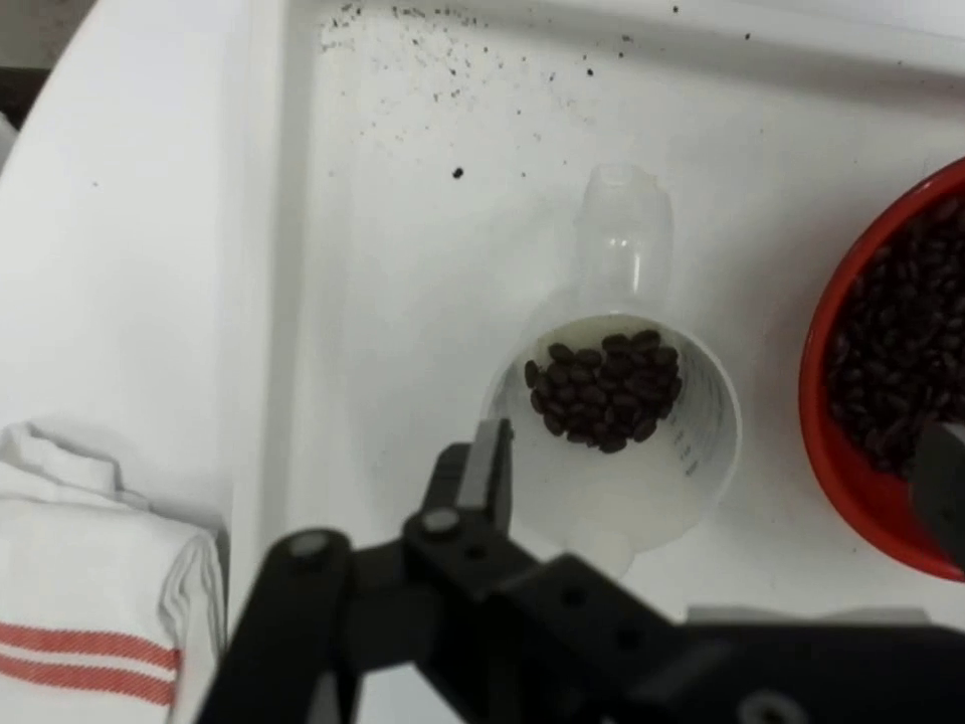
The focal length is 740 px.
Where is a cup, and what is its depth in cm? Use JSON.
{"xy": [616, 504], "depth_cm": 31.4}
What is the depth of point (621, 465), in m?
0.317
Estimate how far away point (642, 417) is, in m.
0.301
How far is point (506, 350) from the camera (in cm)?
31.0
